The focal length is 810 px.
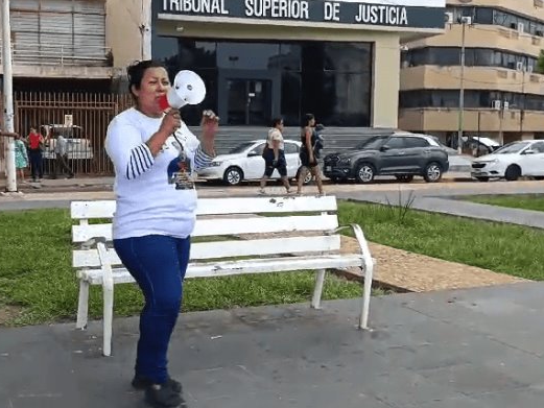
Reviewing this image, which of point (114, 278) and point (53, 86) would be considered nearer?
point (114, 278)

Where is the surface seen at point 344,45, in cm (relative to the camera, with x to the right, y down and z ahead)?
(289, -638, 3294)

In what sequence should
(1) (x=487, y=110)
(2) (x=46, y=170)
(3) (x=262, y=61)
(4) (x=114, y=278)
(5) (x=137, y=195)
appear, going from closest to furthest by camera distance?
(5) (x=137, y=195) < (4) (x=114, y=278) < (2) (x=46, y=170) < (3) (x=262, y=61) < (1) (x=487, y=110)

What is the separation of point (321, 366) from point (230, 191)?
14.7 m

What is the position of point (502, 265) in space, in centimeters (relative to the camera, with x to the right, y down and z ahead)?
(237, 63, 852)

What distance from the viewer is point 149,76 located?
4.17 meters

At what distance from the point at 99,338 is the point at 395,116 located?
29.8 metres

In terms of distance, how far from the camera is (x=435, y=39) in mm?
56715

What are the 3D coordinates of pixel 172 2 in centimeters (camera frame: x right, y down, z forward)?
(-344, -700, 2812)

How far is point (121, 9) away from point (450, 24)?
3460 cm

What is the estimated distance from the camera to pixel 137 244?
13.3 ft

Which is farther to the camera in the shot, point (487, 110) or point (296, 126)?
point (487, 110)

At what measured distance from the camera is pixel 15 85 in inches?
1080

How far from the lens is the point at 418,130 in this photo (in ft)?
191

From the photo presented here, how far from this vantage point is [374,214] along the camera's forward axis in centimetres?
1243

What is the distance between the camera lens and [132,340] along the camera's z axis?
5292 millimetres

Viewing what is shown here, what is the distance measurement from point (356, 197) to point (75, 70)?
45.0 ft

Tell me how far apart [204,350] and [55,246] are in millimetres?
4388

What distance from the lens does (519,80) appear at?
61354mm

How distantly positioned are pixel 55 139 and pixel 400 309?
19.5 m

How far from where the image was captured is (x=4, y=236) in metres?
9.72

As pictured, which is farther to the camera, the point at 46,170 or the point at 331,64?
the point at 331,64

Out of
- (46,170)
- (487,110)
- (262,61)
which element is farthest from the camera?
(487,110)
